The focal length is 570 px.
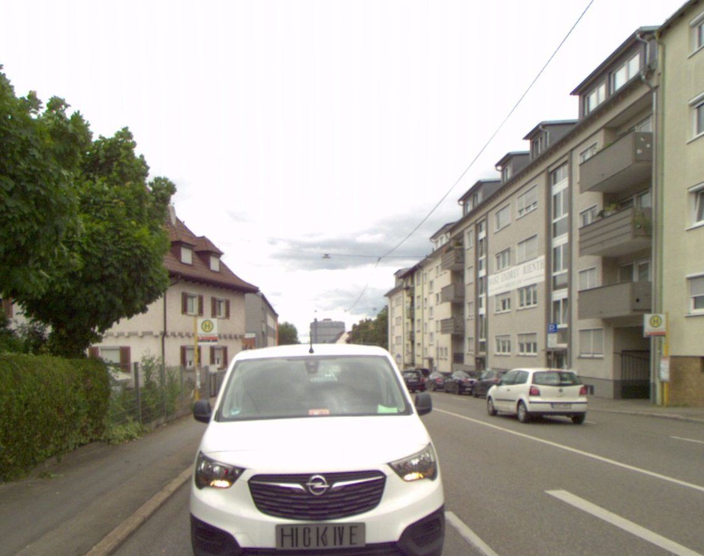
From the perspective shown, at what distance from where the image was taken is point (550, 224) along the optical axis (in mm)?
31751

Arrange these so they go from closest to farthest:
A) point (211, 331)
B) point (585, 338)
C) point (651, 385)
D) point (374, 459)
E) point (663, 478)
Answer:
point (374, 459) < point (663, 478) < point (211, 331) < point (651, 385) < point (585, 338)

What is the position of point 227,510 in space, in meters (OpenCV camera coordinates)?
(-0.77, 1.42, 3.31)

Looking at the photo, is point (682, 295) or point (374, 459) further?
point (682, 295)

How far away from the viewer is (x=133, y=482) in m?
7.71

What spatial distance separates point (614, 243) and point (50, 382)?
21344mm

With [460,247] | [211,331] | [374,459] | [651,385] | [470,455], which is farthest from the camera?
[460,247]

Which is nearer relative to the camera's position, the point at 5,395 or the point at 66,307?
the point at 5,395

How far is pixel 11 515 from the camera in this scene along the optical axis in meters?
5.82

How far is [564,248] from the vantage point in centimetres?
3037

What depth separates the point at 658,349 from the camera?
21.7m

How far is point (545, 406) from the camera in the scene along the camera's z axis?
1353 cm

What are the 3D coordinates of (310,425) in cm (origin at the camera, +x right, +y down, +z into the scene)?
(-37, 126, 475)

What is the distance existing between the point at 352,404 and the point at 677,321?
19060 mm

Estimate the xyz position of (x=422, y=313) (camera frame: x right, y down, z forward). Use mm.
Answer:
(7603, 4245, 64365)

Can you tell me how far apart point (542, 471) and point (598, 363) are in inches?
756

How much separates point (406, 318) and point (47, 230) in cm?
6843

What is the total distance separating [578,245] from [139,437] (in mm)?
22992

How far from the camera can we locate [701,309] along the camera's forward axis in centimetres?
2142

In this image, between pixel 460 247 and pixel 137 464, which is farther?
pixel 460 247

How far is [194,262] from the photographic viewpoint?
108 feet

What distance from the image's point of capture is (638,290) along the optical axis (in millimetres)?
21994

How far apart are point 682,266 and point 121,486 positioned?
1992 centimetres
